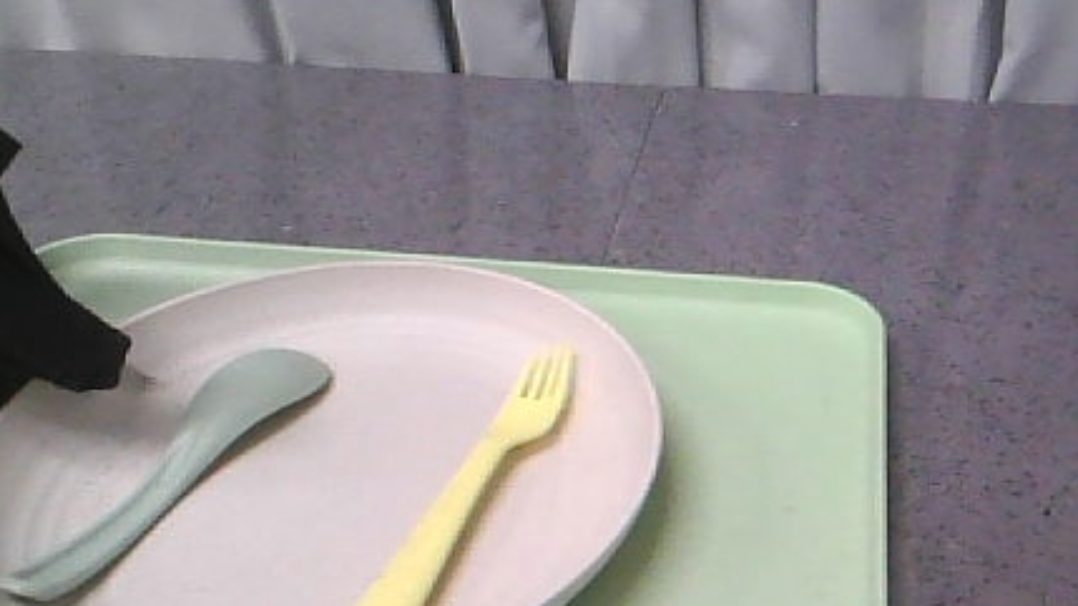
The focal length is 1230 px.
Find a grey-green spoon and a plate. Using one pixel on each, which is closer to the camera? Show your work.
Grey-green spoon: at (252, 388), depth ≈ 46.0 cm
Plate: at (275, 546), depth ≈ 41.3 cm
Compare the depths: 41.3 < 46.0
Closer to the camera: plate
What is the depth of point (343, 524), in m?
0.422
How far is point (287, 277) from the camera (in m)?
0.501
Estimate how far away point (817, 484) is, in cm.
44.5
